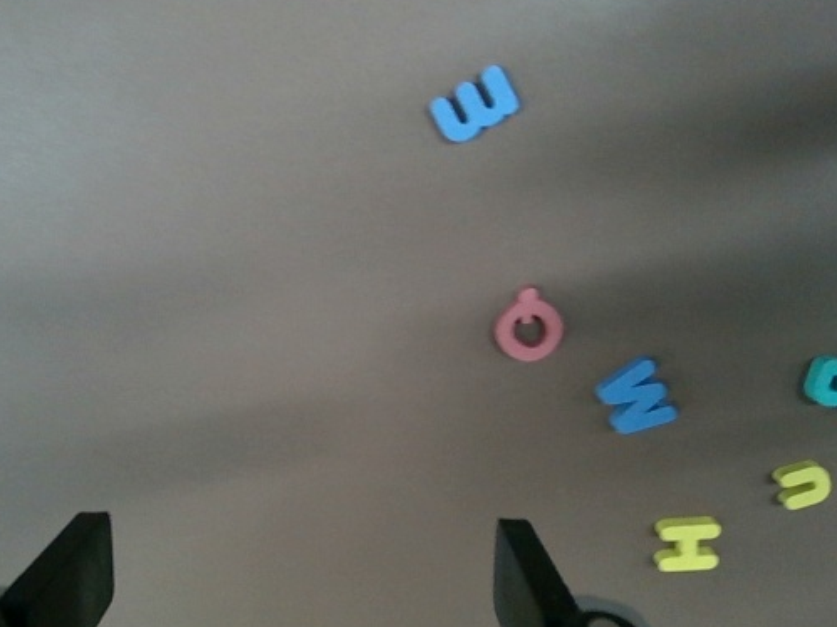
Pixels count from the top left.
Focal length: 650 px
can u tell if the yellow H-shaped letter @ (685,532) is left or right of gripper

Going by the photo, right.

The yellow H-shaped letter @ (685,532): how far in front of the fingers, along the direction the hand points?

Roughly 19.2 cm.

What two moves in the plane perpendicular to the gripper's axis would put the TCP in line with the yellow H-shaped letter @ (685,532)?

You'd move 20.1 cm right and 8.4 cm down.

